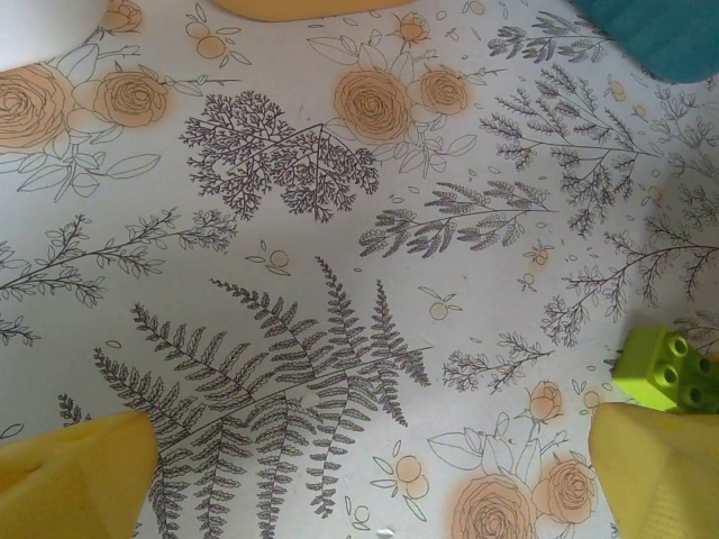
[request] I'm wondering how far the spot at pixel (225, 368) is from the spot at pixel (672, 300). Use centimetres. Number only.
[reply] 23.3
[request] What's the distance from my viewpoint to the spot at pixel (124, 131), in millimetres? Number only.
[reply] 175
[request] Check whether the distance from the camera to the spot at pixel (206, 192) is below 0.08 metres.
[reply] No.
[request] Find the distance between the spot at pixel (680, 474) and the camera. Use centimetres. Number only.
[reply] 6.8
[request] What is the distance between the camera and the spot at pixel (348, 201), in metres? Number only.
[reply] 0.196
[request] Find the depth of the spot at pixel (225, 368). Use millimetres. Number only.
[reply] 165
